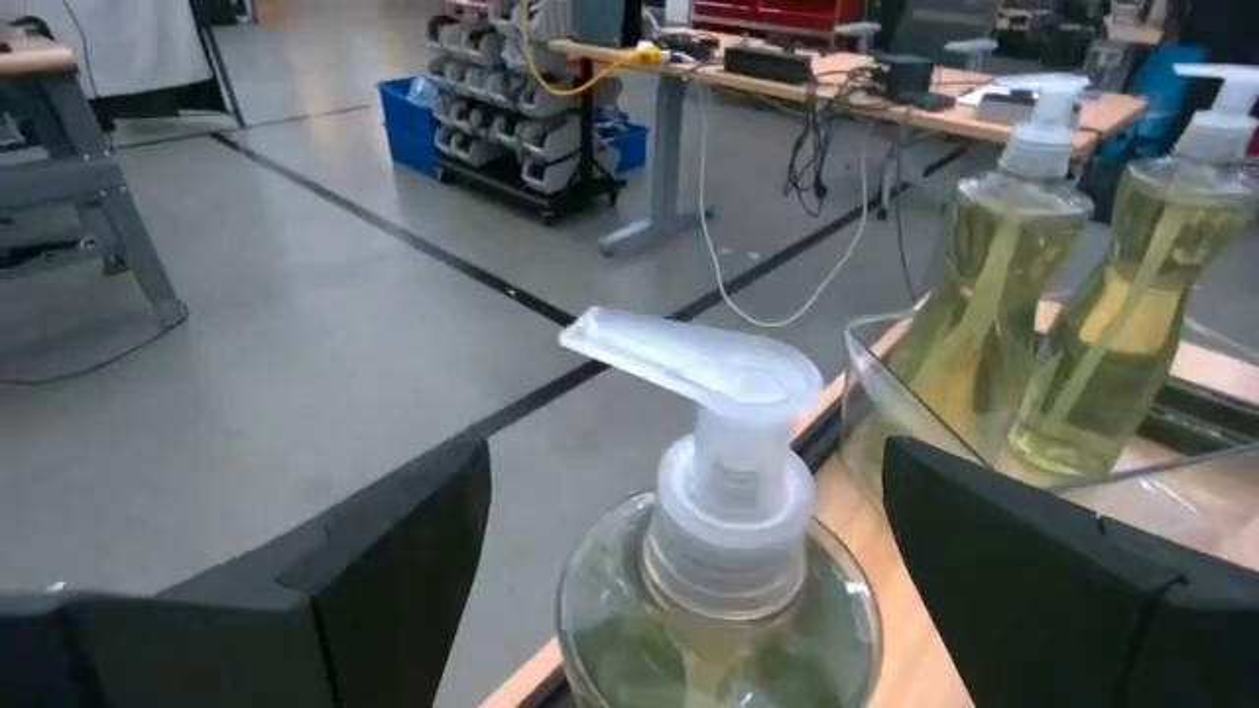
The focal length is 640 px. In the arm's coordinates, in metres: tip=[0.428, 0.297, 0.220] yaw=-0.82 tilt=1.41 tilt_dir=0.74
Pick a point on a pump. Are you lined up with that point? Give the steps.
Pump: pixel (687, 374)
Going straight down, the gripper lands at: (693, 470)
Offset right in the image ≈ -0.003 m
Offset up in the image ≈ -0.003 m
Image right, in the arm's axes = (cos(yaw), sin(yaw)) = (cos(-0.82), sin(-0.82)) = (0.682, -0.731)
Image up, in the arm's axes = (-sin(yaw), cos(yaw)) = (0.731, 0.682)
Move = offset right * image right + offset up * image up = -0.003 * (0.682, -0.731) + (-0.003) * (0.731, 0.682) = (-0.004, 0.000) m
New position = tip + move = (0.428, 0.297) + (-0.004, 0.000) = (0.424, 0.297) m
Length of the move = sqrt((-0.004)^2 + 0.000^2) = 0.004 m
Lined up (within 0.02 m)? 0.004 < 0.02, so yes
